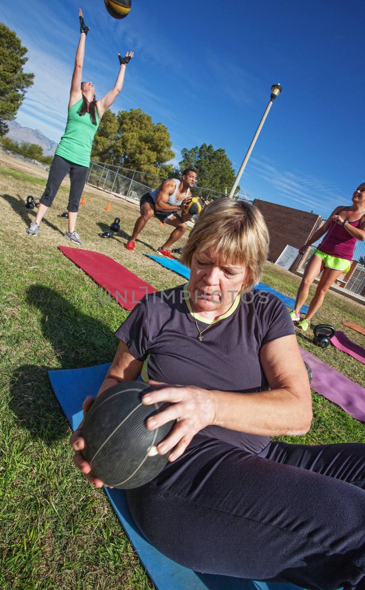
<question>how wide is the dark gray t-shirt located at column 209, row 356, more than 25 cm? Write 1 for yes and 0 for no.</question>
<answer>1</answer>
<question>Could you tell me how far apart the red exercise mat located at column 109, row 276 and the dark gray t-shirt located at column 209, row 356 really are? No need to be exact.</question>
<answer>~170 cm</answer>
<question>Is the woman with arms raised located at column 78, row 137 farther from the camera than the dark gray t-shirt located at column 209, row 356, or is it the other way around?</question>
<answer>The woman with arms raised</answer>
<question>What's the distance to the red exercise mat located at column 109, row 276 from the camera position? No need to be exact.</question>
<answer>~272 cm</answer>
